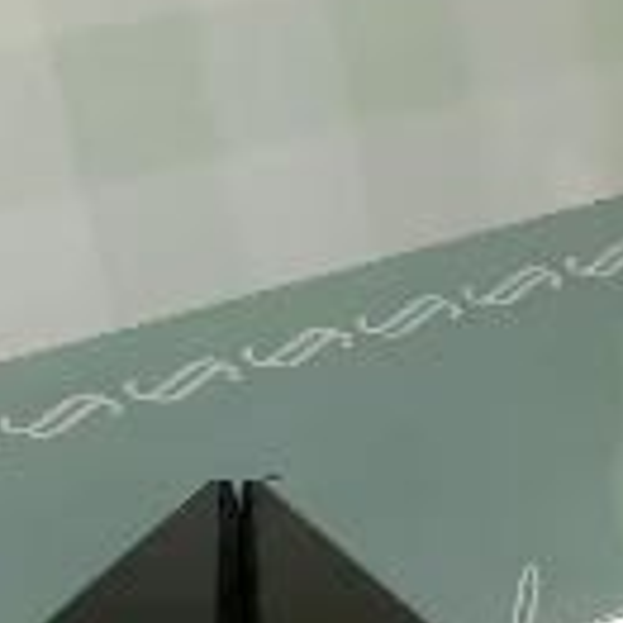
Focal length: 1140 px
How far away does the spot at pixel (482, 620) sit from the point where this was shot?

0.359 m

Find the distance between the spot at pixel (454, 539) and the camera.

0.352 m

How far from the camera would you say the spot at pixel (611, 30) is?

0.351 m

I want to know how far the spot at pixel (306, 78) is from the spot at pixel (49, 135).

0.073 m

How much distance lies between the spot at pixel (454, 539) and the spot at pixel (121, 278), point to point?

0.132 m

